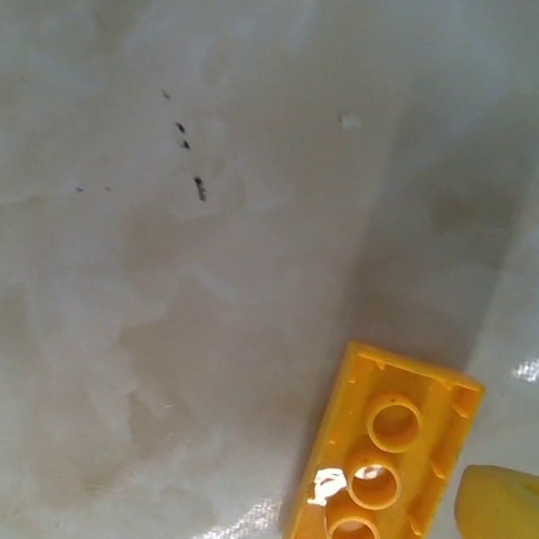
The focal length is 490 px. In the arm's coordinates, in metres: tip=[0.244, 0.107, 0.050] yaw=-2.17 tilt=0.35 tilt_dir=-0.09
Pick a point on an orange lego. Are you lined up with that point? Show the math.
Orange lego: pixel (400, 413)
Spot straight below the gripper: (246, 411)
Offset right in the image ≈ 0.039 m
Offset up in the image ≈ 0.005 m
Image right, in the arm's axes = (cos(yaw), sin(yaw)) = (cos(-2.17), sin(-2.17)) = (-0.564, -0.826)
Image up, in the arm's axes = (-sin(yaw), cos(yaw)) = (0.826, -0.564)
Move = offset right × image right + offset up × image up = 0.039 × (-0.564, -0.826) + 0.005 × (0.826, -0.564) = (-0.018, -0.035) m
New position = tip + move = (0.244, 0.107) + (-0.018, -0.035) = (0.226, 0.072) m
Length of the move = √((-0.018)² + (-0.035)²) = 0.039 m
Lined up (within 0.02 m)? 0.039 ≥ 0.02, so no
